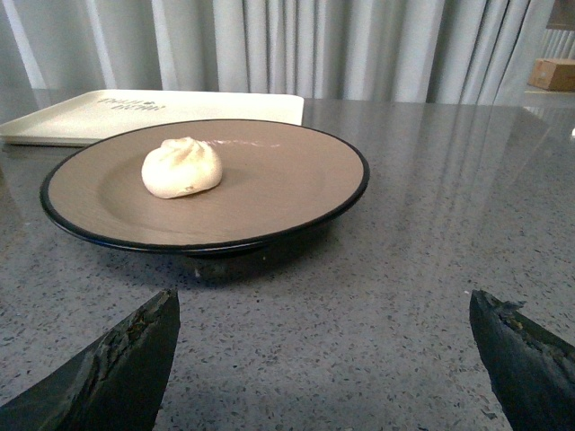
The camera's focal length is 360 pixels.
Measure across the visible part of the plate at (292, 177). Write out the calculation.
True size ≈ 19.9 cm
Edge pixels: (41, 187), (366, 187)
Apparent size = 366 - 41 = 325 px
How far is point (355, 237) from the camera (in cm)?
26.5
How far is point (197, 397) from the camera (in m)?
0.153
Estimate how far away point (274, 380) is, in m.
0.161
